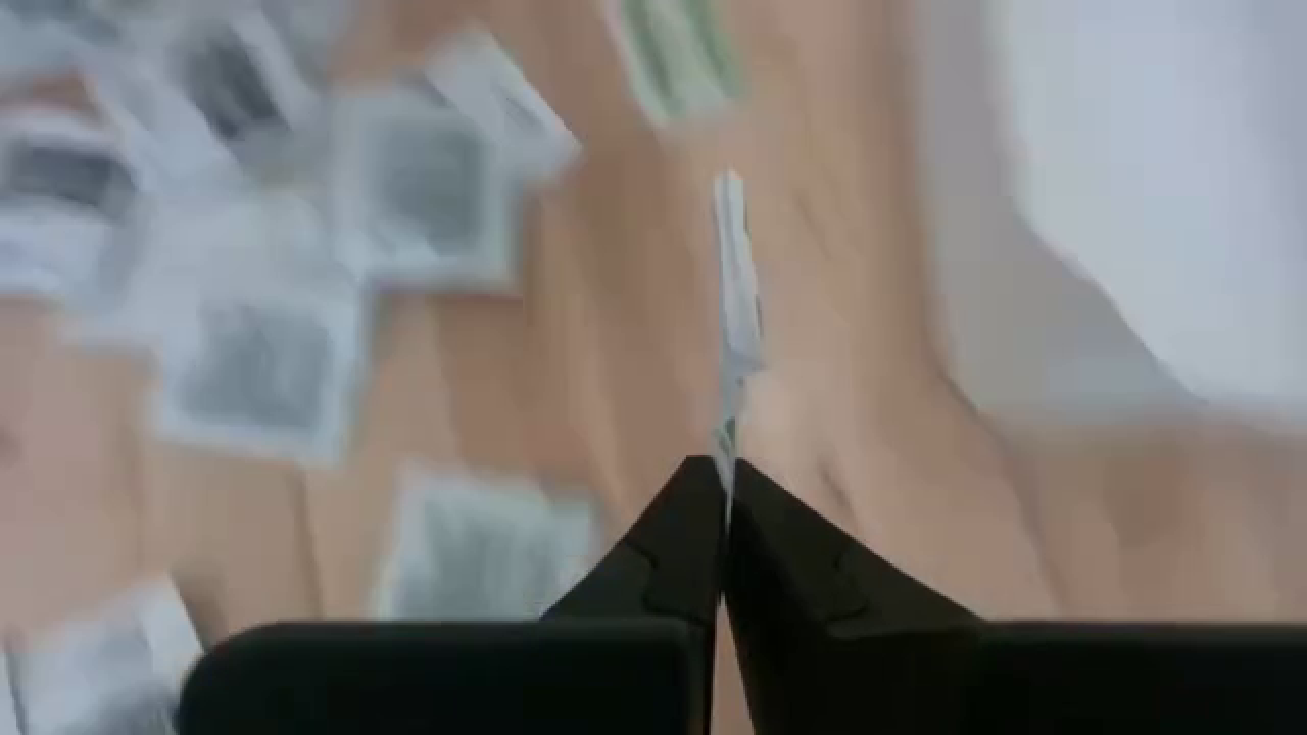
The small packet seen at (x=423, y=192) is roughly 0.06 meters across.
